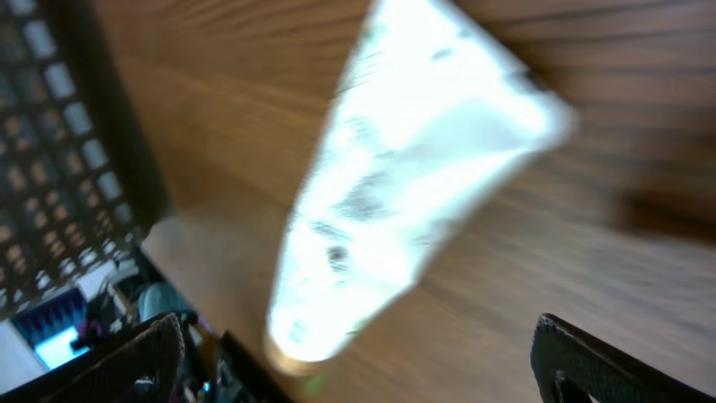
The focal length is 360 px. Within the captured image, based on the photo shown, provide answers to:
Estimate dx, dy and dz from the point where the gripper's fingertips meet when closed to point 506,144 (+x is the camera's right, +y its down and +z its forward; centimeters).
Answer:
(4.7, -5.2, 1.6)

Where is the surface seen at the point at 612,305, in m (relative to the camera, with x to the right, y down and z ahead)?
(0.079, 0.032, 0.110)

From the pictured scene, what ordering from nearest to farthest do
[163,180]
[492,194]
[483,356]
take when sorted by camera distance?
[492,194] < [483,356] < [163,180]

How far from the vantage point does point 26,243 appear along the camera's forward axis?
1.114 ft

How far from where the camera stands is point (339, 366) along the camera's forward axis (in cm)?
27.4

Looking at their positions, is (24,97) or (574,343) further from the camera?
(24,97)

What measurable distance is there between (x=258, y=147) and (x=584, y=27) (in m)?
0.182

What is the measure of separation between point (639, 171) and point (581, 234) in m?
0.025

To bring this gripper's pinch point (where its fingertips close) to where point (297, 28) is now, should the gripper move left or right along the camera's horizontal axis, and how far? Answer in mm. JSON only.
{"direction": "left", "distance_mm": 26}

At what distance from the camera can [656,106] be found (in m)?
0.085

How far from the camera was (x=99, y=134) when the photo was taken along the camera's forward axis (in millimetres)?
372

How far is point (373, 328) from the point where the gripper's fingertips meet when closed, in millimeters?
130

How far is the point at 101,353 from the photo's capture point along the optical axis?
70 millimetres

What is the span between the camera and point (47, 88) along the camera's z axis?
33.3cm

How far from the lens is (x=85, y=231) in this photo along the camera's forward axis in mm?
376

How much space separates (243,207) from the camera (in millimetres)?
282

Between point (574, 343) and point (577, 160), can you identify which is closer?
point (574, 343)

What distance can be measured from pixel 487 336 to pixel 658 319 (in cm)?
6.4

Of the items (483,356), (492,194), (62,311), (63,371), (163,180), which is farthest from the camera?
(62,311)

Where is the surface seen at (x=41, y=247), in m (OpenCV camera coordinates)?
(-0.305, 0.047, 0.350)

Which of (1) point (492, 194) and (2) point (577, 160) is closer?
(2) point (577, 160)

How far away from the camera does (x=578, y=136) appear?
9.9 cm

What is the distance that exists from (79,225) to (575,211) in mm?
439

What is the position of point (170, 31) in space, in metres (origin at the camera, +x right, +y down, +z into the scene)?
(-0.129, -0.118, 0.252)

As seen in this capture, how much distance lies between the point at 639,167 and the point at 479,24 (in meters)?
0.058

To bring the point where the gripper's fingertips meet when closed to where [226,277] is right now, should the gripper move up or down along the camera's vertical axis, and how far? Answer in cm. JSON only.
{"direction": "down", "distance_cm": 4.9}

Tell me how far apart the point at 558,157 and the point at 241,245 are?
0.901 ft
